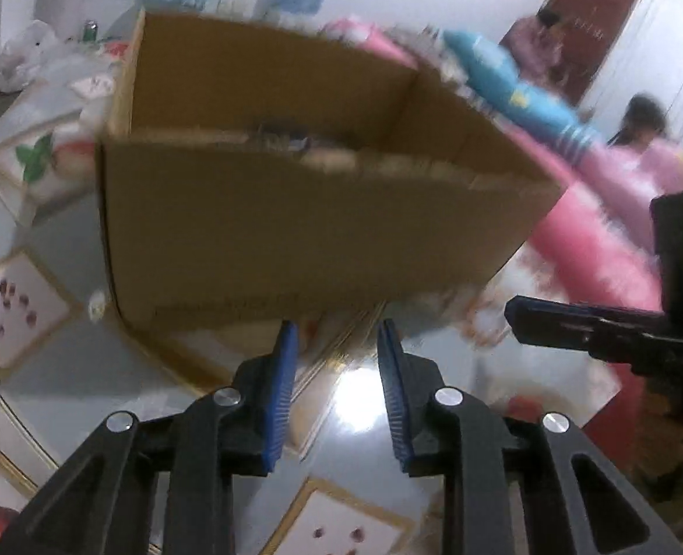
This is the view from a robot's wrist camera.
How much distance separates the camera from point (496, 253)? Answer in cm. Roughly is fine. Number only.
27
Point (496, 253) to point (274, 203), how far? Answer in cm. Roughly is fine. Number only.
20
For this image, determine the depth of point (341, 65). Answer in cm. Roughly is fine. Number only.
31
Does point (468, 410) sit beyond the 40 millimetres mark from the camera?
Yep.
